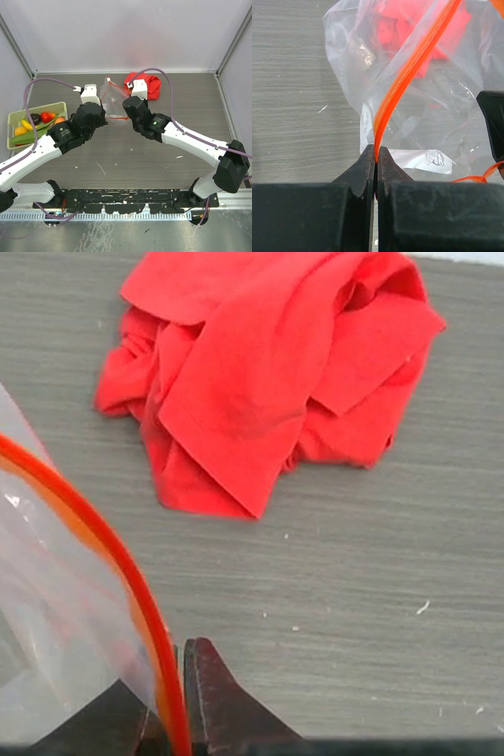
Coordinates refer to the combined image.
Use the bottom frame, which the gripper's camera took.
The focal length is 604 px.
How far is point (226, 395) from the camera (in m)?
0.357
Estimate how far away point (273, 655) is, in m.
0.381
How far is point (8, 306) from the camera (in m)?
0.455
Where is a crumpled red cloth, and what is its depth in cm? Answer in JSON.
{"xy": [264, 349], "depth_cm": 34.2}
